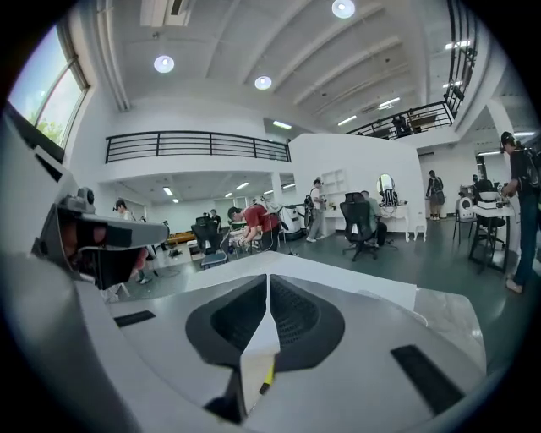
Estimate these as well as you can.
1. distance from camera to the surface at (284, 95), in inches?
167.1 inches
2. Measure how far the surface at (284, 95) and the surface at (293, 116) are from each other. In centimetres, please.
97.6 centimetres
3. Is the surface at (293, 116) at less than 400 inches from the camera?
yes
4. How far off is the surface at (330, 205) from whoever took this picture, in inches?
135.1 inches
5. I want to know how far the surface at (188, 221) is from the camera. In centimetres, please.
574.4 centimetres
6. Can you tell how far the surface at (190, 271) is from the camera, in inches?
92.4 inches
